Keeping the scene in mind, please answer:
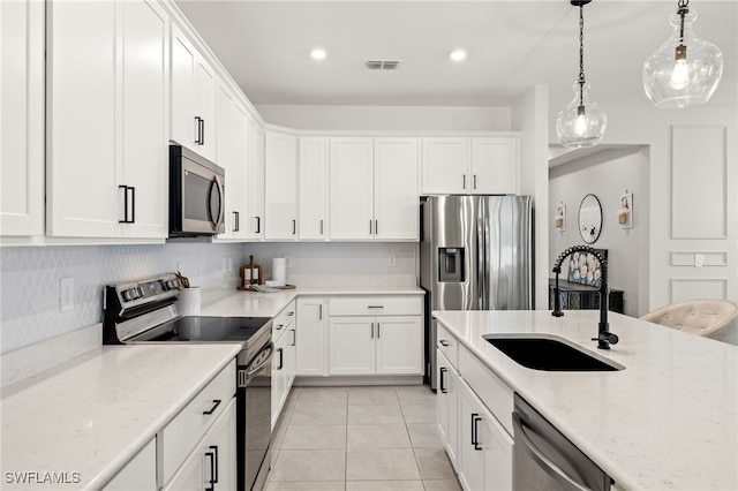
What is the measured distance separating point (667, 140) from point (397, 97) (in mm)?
3009

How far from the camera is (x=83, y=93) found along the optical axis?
4.28 ft

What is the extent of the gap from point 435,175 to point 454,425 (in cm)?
260

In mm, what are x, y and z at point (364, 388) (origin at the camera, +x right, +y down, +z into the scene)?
(-38, 1365, 4082)

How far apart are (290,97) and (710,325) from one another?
4039 mm

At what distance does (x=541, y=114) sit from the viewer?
4.02 m

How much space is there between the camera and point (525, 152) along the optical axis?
167 inches

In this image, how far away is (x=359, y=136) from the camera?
4301 millimetres

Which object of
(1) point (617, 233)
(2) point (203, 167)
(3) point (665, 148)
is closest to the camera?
(2) point (203, 167)

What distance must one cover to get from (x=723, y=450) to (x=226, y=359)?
1.58 meters

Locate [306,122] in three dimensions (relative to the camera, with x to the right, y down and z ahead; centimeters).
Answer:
(-67, -131, 459)

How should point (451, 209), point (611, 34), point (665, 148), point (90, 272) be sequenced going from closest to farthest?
point (90, 272) < point (611, 34) < point (451, 209) < point (665, 148)

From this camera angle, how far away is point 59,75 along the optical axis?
3.89 feet

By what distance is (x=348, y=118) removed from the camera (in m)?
4.61

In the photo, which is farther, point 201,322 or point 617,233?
point 617,233

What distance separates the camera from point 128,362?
1.65 m

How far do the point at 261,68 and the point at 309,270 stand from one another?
2.03 m

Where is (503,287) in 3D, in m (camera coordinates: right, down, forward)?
(1.23, 0.38, 3.92)

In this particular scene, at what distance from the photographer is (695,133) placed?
4.69 metres

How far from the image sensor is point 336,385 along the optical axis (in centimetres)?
416

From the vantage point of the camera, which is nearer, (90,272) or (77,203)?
(77,203)

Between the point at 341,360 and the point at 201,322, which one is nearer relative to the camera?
the point at 201,322

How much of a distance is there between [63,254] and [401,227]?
307 cm
